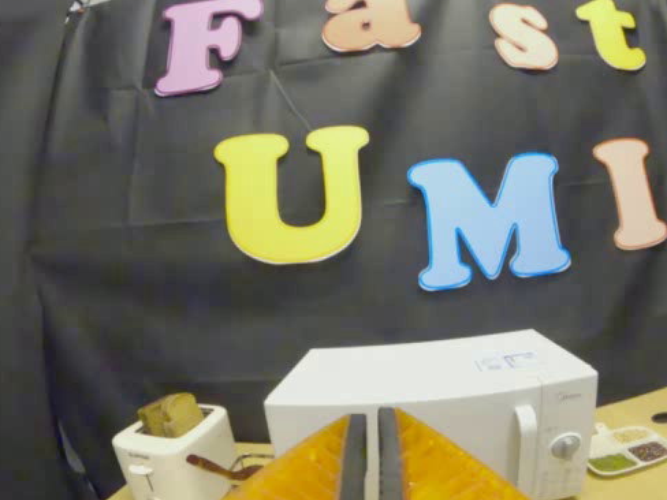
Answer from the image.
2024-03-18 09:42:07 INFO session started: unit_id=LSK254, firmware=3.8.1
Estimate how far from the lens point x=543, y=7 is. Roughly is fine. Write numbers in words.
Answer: Ninety-eight centimetres
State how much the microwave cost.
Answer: I can't tell what the microwave cost from the photo.
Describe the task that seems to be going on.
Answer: The gripper is facing kitchen appliances on a table, perhaps for a food preparation task, but the exact task isn't clear.
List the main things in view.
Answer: Microwave, toaster with bread, colourful letters, black cloth, divided tray, orange gripper fingers
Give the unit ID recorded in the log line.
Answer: The unit ID in the log line is LSK254.
